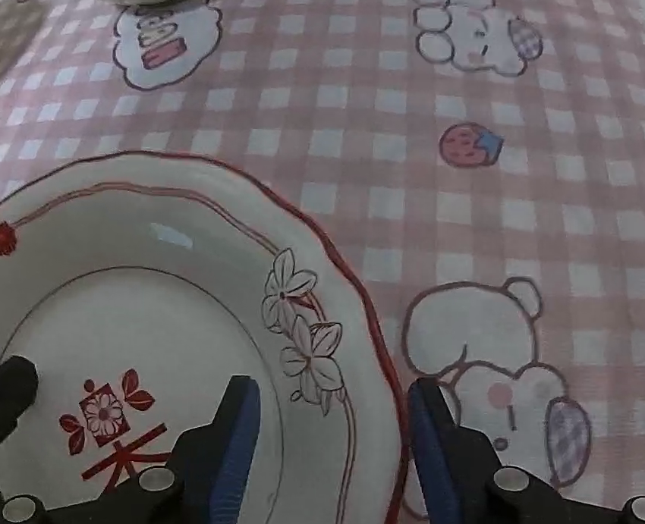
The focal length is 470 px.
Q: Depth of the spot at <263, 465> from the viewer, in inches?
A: 4.9 inches
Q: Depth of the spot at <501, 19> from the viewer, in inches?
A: 7.8 inches
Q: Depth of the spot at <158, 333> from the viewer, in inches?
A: 5.6 inches
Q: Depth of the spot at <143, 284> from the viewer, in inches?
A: 5.8 inches
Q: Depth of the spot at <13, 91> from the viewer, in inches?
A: 8.4 inches
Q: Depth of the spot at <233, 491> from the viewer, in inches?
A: 3.2 inches
